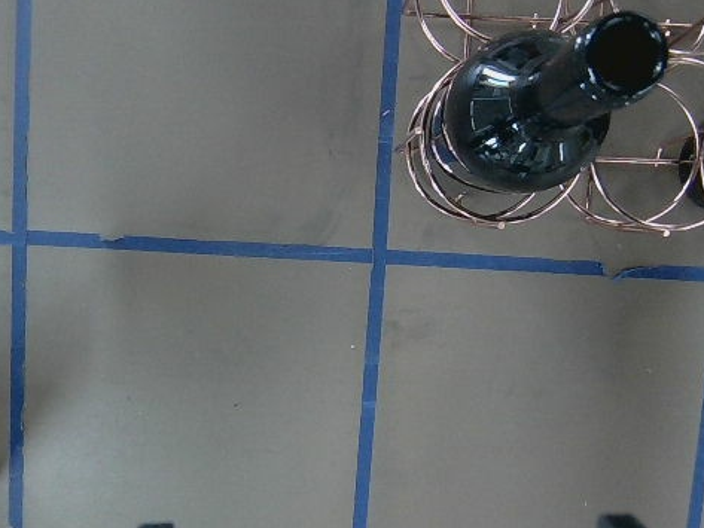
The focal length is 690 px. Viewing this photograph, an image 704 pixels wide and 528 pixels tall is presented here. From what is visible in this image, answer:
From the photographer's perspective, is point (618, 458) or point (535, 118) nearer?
point (535, 118)

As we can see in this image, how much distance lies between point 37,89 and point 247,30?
145mm

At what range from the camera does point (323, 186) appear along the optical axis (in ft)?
1.53

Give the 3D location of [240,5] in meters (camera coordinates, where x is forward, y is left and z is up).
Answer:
(0.453, 0.073, 0.170)

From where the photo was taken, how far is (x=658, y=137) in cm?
46.6

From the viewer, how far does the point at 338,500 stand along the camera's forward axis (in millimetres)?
486

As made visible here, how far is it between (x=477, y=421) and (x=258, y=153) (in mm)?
239

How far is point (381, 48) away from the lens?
45.8 centimetres

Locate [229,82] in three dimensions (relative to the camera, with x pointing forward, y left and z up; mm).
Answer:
(457, 81, 121)

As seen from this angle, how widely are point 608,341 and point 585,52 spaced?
12.27 inches

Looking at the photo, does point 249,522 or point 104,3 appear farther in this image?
point 249,522

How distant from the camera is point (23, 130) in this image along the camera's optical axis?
0.46 meters

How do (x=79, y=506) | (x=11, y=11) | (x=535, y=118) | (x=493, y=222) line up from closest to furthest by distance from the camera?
1. (x=535, y=118)
2. (x=493, y=222)
3. (x=11, y=11)
4. (x=79, y=506)

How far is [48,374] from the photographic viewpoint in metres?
0.47

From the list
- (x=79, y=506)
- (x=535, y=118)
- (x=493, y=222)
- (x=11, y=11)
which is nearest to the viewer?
(x=535, y=118)

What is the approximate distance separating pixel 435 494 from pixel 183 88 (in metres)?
0.33

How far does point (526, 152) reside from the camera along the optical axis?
293mm

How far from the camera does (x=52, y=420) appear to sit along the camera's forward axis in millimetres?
476

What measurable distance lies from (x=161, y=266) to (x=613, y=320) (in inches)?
12.34

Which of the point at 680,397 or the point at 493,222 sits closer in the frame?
the point at 493,222

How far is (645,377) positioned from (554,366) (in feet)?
0.21

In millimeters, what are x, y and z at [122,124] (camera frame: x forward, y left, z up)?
(458, 153, 94)

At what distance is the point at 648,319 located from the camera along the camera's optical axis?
0.48 m
